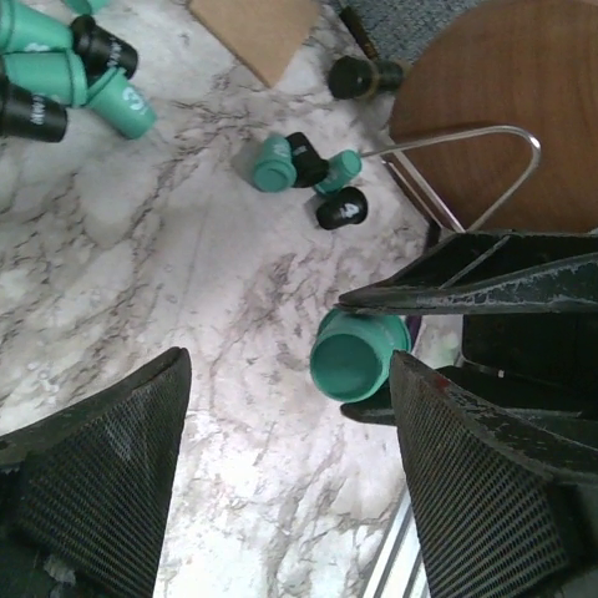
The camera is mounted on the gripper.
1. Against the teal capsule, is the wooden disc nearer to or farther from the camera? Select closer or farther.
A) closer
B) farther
B
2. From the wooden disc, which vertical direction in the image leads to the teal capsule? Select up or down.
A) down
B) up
A
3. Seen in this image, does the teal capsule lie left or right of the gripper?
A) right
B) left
A
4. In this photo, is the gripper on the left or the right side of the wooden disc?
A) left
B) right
A
